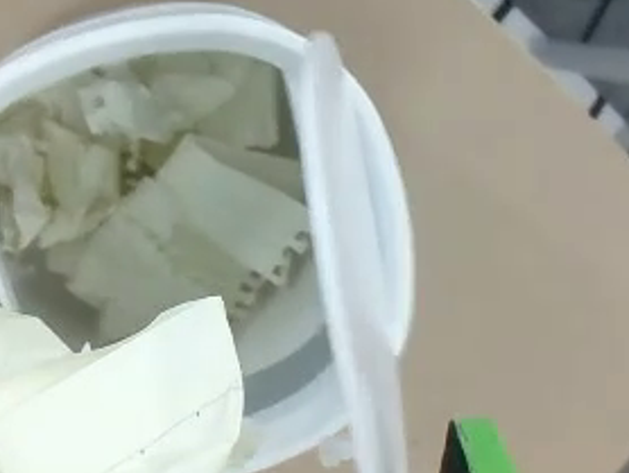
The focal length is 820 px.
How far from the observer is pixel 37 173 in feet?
0.924

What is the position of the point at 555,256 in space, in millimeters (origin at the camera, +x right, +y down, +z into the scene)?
(119, 10, 395)

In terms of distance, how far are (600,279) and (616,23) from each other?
1.076 metres

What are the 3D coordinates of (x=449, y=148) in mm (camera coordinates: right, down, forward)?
(60, -39, 364)

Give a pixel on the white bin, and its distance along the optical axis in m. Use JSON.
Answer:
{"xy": [157, 231], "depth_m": 0.291}

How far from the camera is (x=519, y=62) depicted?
1.178 ft

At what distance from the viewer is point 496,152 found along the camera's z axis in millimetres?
370

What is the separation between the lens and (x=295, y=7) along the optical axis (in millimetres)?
329

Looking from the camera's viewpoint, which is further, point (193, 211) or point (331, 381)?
point (193, 211)

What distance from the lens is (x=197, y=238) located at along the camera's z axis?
296mm

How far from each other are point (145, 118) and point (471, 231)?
0.175 meters

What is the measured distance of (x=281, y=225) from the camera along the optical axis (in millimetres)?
304

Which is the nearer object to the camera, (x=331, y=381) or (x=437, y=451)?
(x=331, y=381)

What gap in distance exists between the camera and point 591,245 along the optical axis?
399 mm

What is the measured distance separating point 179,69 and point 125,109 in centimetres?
2.8

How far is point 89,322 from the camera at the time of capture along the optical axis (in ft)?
0.992

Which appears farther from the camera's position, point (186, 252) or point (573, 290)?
point (573, 290)

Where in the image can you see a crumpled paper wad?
[44, 467]

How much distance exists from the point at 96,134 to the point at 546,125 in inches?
8.19
